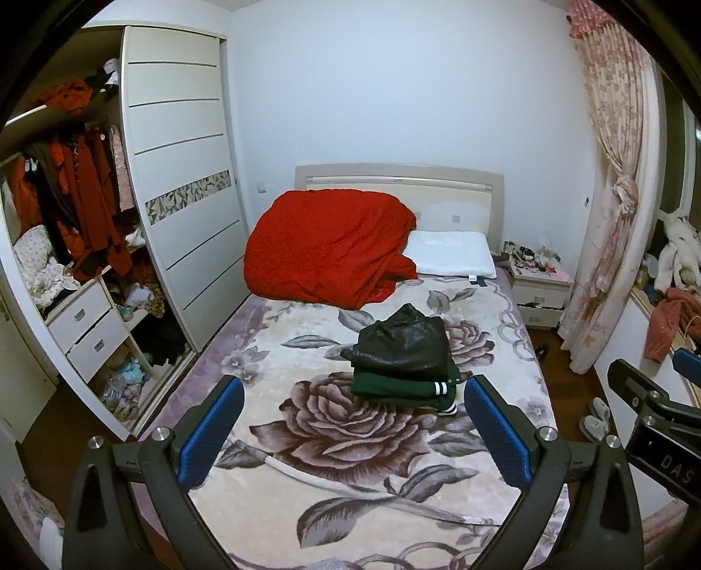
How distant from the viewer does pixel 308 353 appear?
102.4cm

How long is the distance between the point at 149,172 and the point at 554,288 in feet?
8.185

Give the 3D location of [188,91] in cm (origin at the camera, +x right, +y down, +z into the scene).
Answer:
(-98.8, -127.8, 108.7)

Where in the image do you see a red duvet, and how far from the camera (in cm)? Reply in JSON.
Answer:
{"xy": [324, 245], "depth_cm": 131.9}

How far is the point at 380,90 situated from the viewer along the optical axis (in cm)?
130.3

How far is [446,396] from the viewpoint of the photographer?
2.431 feet

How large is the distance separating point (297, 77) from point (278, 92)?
0.166 meters

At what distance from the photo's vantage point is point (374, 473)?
2.027ft

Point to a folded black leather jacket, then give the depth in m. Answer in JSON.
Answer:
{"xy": [403, 342], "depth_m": 0.828}

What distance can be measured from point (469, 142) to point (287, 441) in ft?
5.859

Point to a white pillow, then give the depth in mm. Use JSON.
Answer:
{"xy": [451, 252], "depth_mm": 1469}

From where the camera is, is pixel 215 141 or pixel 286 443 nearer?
pixel 286 443

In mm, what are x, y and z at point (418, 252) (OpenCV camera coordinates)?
(392, -265, 1485)

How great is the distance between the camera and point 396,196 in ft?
5.204

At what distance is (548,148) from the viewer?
1.214 metres

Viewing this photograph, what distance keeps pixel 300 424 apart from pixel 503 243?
1653 millimetres

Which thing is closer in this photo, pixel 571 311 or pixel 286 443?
pixel 286 443

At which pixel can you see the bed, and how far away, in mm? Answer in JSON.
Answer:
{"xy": [306, 438], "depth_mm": 722}

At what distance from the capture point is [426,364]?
29.74 inches

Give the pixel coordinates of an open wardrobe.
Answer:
(79, 245)

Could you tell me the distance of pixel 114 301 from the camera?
1.145 meters

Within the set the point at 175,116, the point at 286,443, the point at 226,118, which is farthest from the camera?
the point at 226,118
